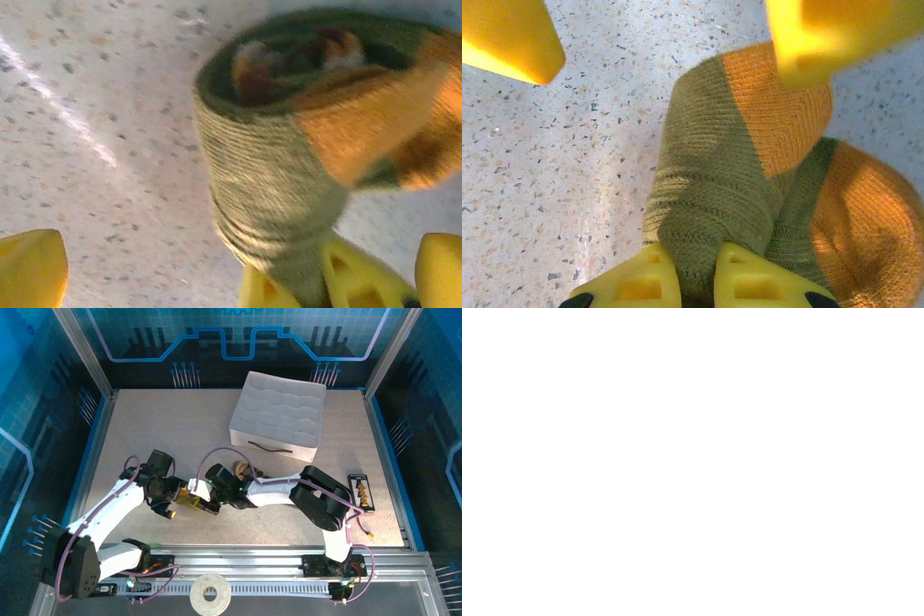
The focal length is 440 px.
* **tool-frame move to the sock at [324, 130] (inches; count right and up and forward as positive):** [0.8, 0.7, 0.8]
